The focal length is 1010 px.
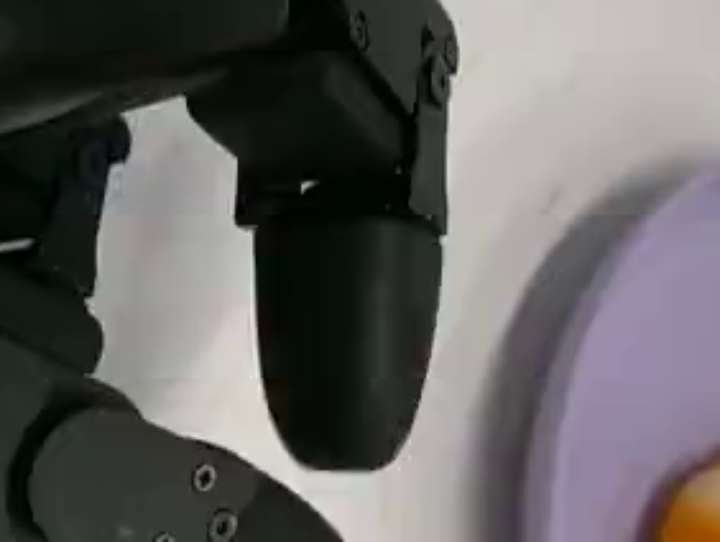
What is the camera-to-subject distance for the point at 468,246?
25.4cm

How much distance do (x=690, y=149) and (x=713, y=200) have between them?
0.059 feet

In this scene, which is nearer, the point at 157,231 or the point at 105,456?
the point at 105,456

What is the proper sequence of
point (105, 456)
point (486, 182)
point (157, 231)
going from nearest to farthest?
point (105, 456) → point (157, 231) → point (486, 182)

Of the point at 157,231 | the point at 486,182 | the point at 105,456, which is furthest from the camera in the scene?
the point at 486,182

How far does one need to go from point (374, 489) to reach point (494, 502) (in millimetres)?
37

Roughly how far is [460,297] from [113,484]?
15.8 centimetres

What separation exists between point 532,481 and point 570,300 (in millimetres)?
56

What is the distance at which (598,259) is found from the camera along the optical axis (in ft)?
0.916

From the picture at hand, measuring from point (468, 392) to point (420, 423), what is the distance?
17 mm

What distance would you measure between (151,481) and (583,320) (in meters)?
0.159

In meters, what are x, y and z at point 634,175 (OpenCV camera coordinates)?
(0.077, -0.027, 0.289)

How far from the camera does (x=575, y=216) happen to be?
0.903 ft

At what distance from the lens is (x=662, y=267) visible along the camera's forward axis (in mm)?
291

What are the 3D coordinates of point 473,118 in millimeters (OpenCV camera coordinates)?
(28, -38, 256)

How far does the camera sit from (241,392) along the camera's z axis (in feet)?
0.708

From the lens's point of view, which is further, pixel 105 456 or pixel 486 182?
pixel 486 182

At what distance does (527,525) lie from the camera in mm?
240

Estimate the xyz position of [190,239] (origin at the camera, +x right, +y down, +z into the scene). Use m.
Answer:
(-0.036, -0.007, 0.210)

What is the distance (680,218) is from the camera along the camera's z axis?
0.290m

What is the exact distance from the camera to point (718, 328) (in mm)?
304

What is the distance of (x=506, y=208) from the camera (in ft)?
0.857
